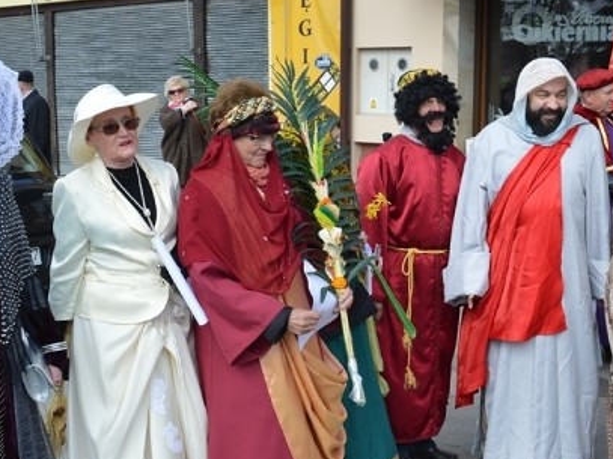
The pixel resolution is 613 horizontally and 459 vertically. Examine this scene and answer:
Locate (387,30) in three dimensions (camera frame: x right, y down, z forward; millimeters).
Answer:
(761, -1838, 9949)

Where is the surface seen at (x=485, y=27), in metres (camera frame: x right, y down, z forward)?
(1.65, -1.85, 9.77)

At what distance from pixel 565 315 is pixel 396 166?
40.9 inches

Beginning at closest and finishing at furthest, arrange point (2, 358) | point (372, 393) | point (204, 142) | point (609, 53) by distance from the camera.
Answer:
1. point (2, 358)
2. point (372, 393)
3. point (204, 142)
4. point (609, 53)

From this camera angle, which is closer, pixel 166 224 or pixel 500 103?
pixel 166 224

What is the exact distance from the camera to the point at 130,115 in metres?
3.85

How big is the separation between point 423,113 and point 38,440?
2.33 meters

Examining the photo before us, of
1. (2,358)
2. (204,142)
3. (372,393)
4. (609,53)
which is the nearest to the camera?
(2,358)

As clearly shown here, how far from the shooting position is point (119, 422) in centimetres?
371

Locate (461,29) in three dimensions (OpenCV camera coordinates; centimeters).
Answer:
(138, -177, 945)

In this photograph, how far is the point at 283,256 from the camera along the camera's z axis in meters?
3.93

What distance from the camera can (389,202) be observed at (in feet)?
16.2

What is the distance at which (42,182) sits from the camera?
298 inches

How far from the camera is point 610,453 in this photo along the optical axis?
174 inches

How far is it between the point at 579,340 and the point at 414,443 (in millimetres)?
983

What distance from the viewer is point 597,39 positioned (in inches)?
361

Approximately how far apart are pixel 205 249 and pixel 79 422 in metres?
0.77

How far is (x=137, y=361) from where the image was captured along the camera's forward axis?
373 centimetres

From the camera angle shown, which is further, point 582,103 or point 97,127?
point 582,103

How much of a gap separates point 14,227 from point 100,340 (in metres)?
0.52

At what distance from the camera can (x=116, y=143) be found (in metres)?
3.79

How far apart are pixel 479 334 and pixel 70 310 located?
1907 millimetres

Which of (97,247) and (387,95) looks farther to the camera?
(387,95)
